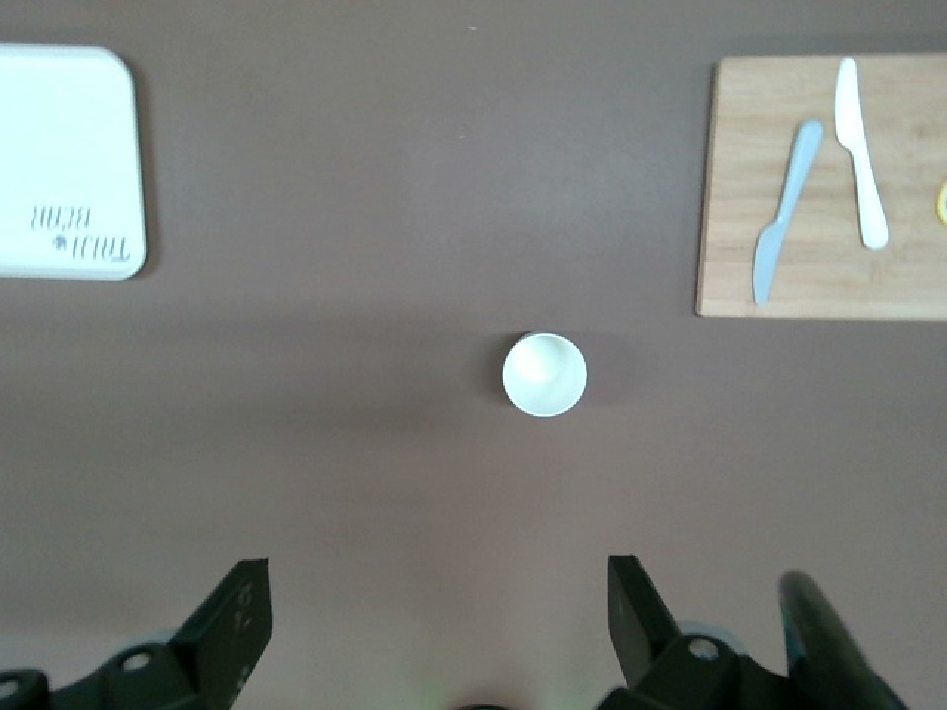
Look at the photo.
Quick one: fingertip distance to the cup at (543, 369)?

about 410 mm

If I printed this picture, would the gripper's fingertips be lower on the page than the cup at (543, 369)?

yes

